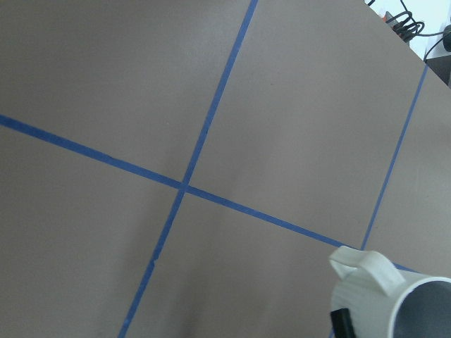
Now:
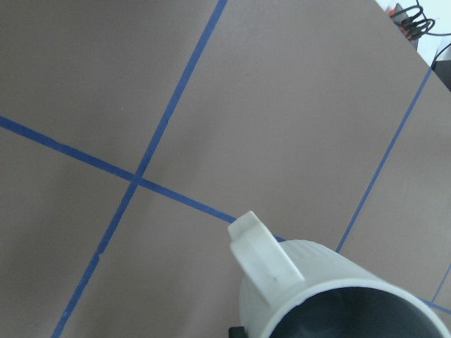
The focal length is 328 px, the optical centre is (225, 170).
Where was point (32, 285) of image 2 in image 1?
[97, 295]
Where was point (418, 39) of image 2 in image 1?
[409, 41]
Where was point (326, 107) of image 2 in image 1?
[341, 108]
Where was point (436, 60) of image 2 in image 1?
[426, 58]
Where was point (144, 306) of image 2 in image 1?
[197, 309]
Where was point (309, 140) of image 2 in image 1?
[329, 139]
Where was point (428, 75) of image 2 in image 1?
[425, 72]
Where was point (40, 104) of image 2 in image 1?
[98, 124]
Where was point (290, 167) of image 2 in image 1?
[315, 165]
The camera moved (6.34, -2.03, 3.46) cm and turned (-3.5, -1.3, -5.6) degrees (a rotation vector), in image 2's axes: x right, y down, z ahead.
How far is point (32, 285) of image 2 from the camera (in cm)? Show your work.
Match in image 1: (97, 295)
Lens distortion: small
With the camera's turn undone = (97, 295) rotated by (3.5, 1.3, 5.6) degrees = (98, 259)
Shift in x = 98 − 32 = 66 px
Pixels from centre = 98 − 225 = -127 px
Depth = (focal length × move right − pixels from centre × move ahead) / shift = (328 × 6.34 − (-127) × 3.46) / 66 = (2079.52 − (-439.42)) / 66 = 2518.94 / 66 = 38.2 cm
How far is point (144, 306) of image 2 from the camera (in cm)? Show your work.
Match in image 1: (197, 309)
Lens distortion: small
With the camera's turn undone = (197, 309) rotated by (3.5, 1.3, 5.6) degrees = (193, 283)
Shift in x = 193 − 144 = 49 px
Pixels from centre = 193 − 225 = -32 px
Depth = (focal length × move right − pixels from centre × move ahead) / shift = (328 × 6.34 − (-32) × 3.46) / 49 = (2079.52 − (-110.72)) / 49 = 2190.24 / 49 = 44.7 cm
